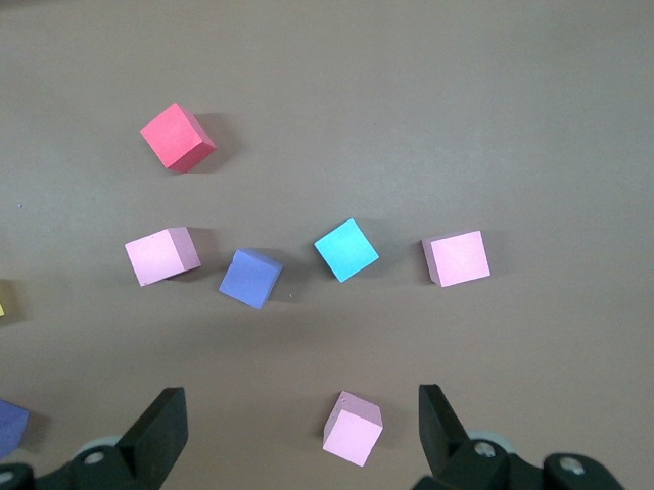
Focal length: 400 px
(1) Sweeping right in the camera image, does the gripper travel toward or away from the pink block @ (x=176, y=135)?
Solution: away from
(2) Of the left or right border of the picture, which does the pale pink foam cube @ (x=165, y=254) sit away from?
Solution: right
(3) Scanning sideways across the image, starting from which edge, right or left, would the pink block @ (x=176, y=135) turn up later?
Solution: right
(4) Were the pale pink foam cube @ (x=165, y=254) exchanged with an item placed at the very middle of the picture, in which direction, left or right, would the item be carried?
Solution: left
